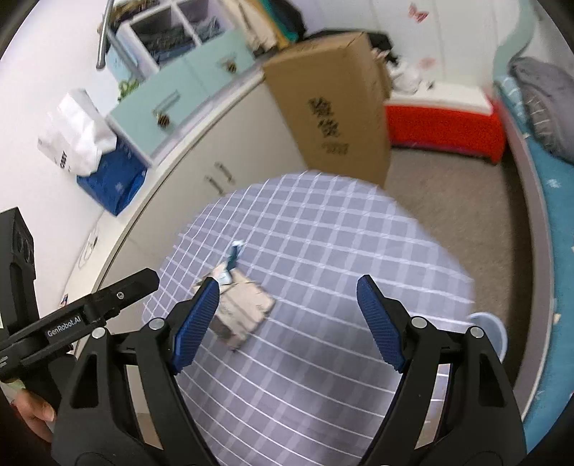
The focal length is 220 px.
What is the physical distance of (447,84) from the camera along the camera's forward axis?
36.96 inches

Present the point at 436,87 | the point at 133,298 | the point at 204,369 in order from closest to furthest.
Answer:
1. the point at 133,298
2. the point at 204,369
3. the point at 436,87

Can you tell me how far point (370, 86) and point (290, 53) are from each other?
1.257ft

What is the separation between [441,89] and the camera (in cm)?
92.5

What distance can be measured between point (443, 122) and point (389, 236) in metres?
1.116

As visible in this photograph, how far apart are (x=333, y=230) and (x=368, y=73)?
0.807m

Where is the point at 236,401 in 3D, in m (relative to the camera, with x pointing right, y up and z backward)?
(-0.075, -0.259, -0.232)

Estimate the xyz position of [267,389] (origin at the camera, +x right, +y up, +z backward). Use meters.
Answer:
(-0.029, -0.227, -0.232)

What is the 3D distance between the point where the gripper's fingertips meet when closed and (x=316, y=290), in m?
0.180

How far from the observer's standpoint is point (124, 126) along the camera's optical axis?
1.812 ft

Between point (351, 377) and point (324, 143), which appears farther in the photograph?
point (324, 143)

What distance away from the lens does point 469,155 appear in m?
1.033

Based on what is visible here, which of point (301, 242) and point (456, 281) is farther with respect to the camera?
point (301, 242)

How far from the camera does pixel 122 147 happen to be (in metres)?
0.607

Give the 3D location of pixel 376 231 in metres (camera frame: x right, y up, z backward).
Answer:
(0.130, -0.016, -0.307)

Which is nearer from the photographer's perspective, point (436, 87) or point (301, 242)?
point (301, 242)

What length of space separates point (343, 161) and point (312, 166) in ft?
0.739

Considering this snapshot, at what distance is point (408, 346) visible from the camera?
0.064m

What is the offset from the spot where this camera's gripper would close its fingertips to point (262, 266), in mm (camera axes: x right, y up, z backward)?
(-43, -38, -225)

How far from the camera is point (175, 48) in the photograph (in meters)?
0.594

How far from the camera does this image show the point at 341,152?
1094 mm

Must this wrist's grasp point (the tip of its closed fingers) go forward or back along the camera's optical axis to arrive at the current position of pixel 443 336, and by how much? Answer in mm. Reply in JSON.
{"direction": "back", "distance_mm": 64}

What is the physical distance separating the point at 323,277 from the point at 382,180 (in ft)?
3.413

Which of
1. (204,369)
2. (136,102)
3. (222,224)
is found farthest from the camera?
(136,102)

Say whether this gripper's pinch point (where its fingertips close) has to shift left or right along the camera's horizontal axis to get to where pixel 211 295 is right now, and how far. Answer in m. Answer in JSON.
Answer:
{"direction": "left", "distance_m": 0.040}

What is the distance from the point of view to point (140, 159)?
68.6cm

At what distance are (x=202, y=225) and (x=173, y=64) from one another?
0.676m
